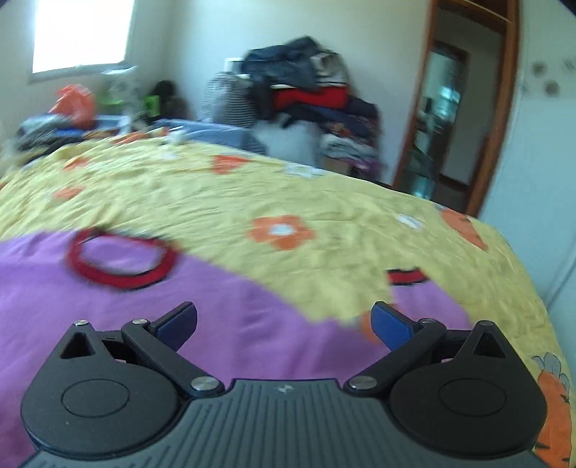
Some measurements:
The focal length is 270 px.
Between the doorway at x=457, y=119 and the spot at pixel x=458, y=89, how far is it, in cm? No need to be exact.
45 cm
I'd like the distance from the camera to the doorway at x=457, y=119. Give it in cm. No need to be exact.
289 cm
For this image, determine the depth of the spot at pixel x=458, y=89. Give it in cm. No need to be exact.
272 cm
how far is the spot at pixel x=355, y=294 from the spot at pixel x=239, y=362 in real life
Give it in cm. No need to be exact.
16 cm
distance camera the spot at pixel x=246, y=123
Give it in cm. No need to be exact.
184 cm
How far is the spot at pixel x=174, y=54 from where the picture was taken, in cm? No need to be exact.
227 cm
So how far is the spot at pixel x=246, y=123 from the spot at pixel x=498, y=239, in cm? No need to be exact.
179 cm
